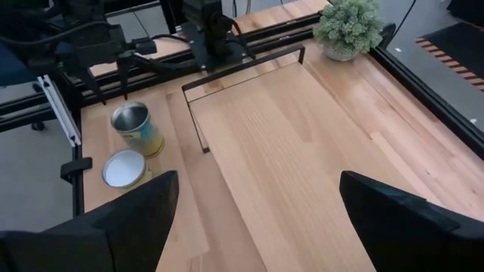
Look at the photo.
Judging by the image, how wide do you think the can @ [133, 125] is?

approximately 5.4 cm

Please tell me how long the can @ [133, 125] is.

approximately 10.8 cm

